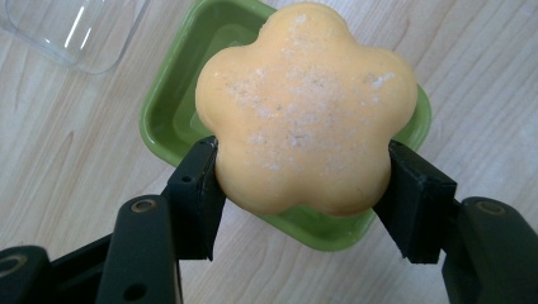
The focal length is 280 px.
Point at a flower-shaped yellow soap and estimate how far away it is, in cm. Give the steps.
Pixel: (307, 95)
Edge pixels: (199, 77), (388, 144)
Span in pixels = sqrt((388 - 199)**2 + (144 - 77)**2) = 201 px
Real span ~ 5.6 cm
Distance = focal length * real span / span in pixels = 280 * 5.6 / 201 = 7.8 cm
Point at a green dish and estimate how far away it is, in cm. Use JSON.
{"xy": [222, 22], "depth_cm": 13.2}
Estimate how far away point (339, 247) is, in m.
0.12
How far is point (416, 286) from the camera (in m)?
0.16
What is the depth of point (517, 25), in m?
0.14
